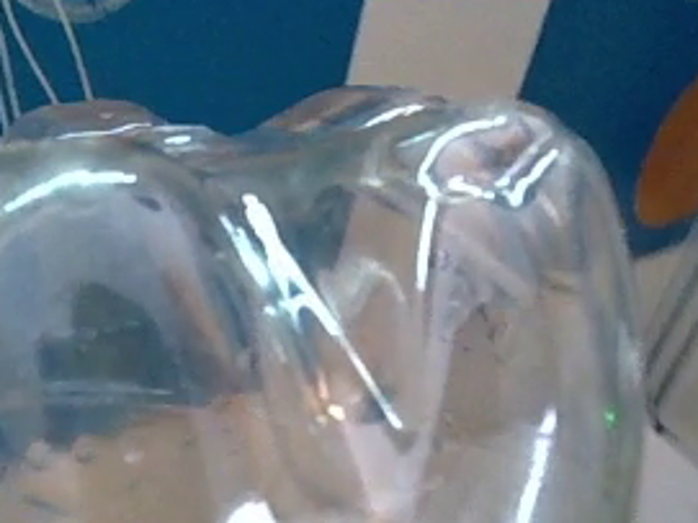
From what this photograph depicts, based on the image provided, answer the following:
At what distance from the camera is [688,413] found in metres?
0.890

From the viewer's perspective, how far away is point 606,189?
0.688 meters

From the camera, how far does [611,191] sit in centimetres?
70.4

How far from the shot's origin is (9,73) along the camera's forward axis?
376 mm

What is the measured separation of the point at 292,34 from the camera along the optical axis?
45.3 cm

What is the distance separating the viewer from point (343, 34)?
0.471m

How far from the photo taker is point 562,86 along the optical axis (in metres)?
0.598

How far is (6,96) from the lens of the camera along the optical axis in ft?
1.252

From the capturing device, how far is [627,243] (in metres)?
0.762
